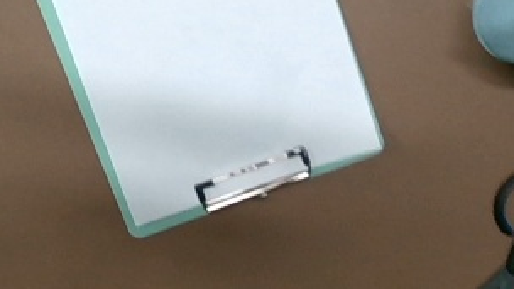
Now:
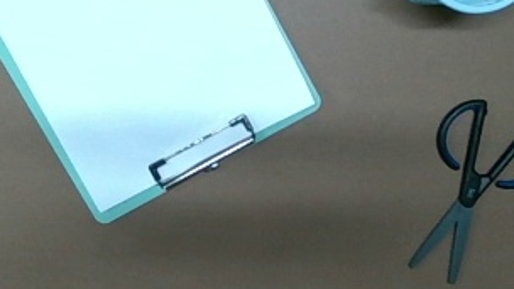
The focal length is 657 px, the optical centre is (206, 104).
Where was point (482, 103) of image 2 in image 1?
out of view
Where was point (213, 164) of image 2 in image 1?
[263, 194]
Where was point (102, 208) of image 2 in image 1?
[139, 222]
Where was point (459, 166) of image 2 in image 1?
[511, 232]
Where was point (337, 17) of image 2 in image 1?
[416, 61]
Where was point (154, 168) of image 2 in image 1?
[200, 188]
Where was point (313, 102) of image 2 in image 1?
[377, 145]
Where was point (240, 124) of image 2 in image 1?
[298, 156]
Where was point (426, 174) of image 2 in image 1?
[480, 234]
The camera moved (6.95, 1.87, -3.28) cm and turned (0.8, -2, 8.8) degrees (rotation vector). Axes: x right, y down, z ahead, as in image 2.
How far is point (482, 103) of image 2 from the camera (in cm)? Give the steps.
Same point in image 1: out of view, so can't triangulate
Depth by eye ≈ 55.4 cm
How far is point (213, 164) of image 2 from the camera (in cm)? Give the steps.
Same point in image 1: (263, 194)
Lens distortion: small
Corrected for the turn = (263, 194) rotated by (-0.8, 2, -8.8) degrees = (300, 192)
Shift in x = 300 - 213 = 87 px
Pixels from centre = 300 - 206 = 94 px
Depth = (focal length × move right - pixels from centre × move ahead) / shift = (657 × 6.95 - 94 × (-3.28)) / 87 = (4566.15 - (-308.32)) / 87 = 4874.47 / 87 = 56.0 cm
